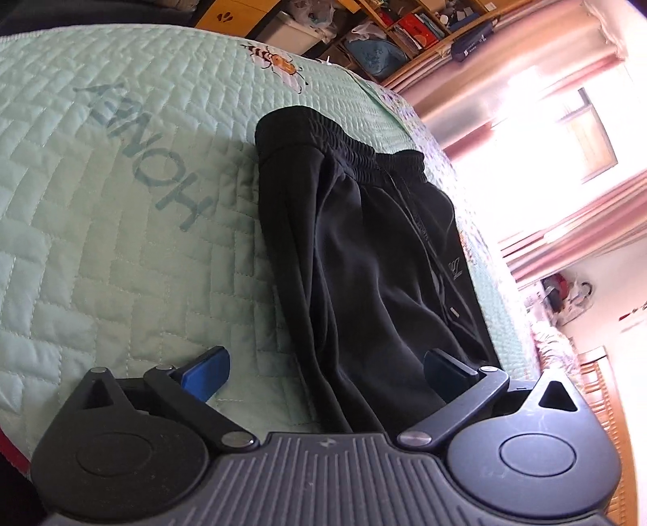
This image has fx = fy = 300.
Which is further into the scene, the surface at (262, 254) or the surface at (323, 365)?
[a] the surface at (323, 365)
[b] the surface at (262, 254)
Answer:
b
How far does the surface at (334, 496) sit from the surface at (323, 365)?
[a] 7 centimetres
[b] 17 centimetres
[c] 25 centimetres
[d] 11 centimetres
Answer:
d
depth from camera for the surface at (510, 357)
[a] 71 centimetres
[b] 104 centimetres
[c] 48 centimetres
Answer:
a
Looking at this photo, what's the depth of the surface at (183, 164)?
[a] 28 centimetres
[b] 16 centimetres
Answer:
b
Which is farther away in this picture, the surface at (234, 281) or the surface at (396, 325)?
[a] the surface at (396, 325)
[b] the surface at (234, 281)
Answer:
a
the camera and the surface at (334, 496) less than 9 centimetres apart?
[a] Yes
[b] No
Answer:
a
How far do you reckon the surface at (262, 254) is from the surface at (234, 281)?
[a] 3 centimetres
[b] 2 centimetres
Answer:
a
